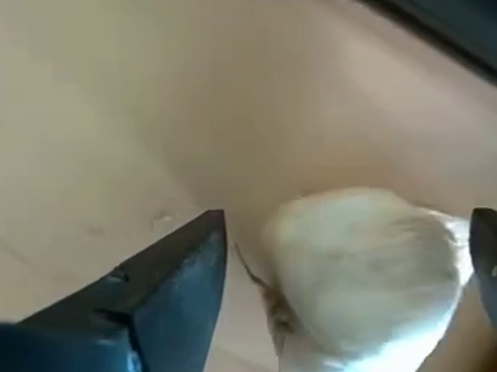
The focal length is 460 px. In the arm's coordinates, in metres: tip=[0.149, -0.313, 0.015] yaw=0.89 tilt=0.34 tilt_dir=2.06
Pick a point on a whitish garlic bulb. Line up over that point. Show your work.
Whitish garlic bulb: at (365, 254)
Where the gripper would land: (344, 234)
Error right in the picture: about 0.002 m
Error up in the picture: about -0.002 m
Picture right, in the arm's axes = (cos(yaw), sin(yaw)) = (cos(0.89), sin(0.89)) = (0.629, 0.777)
Picture up, in the arm's axes = (-sin(yaw), cos(yaw)) = (-0.777, 0.629)
Move = error right * picture right + error up * picture up = 0.002 * (0.629, 0.777) + (-0.002) * (-0.777, 0.629) = (0.003, 0.000) m
Goal = tip + move = (0.149, -0.313) + (0.003, 0.000) = (0.152, -0.313) m
Length of the move = sqrt(0.003^2 + 0.000^2) = 0.003 m
Already lined up (within 0.02 m)? 0.003 < 0.02, so yes
